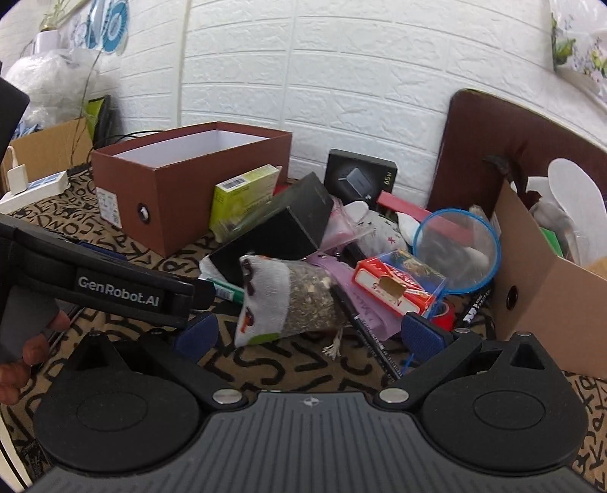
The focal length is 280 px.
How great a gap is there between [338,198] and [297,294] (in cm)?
24.6

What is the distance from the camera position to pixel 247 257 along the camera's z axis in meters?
0.186

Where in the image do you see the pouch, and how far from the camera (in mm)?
(288, 300), 192 mm

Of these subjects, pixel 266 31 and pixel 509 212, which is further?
pixel 266 31

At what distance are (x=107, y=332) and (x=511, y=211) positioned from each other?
1.563ft

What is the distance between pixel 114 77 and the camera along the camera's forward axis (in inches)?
28.25

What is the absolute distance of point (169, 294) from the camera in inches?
4.53

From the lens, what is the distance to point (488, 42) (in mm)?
318

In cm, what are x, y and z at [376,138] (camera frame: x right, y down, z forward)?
(12.2, -20.0, 49.2)

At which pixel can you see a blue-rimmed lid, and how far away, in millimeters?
(457, 250), 284 millimeters

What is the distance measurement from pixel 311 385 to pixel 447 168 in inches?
16.53

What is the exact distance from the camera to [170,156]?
17.77 inches

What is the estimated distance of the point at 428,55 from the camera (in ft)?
1.249

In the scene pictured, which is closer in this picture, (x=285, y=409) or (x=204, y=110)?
(x=285, y=409)

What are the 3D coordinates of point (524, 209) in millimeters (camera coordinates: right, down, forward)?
(246, -41, 258)

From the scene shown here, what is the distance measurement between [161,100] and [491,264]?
86.9cm

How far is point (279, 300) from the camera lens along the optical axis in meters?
0.191

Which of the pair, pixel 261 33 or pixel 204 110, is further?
pixel 204 110

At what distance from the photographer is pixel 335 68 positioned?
461mm

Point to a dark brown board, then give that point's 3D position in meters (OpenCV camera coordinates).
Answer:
[511,148], at (0.338, -0.165, 0.371)
